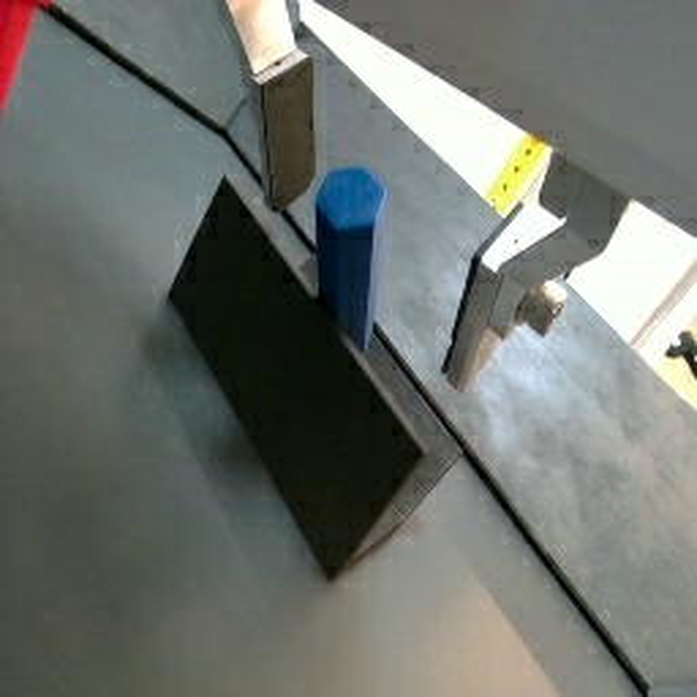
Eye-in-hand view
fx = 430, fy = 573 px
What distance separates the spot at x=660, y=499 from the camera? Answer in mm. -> 346 mm
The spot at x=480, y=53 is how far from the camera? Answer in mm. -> 71 mm
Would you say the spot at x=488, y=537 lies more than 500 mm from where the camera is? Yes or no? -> No
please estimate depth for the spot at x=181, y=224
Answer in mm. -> 254 mm
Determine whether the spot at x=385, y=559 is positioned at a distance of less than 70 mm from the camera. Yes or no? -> No
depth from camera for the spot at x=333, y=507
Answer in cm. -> 14.7 cm
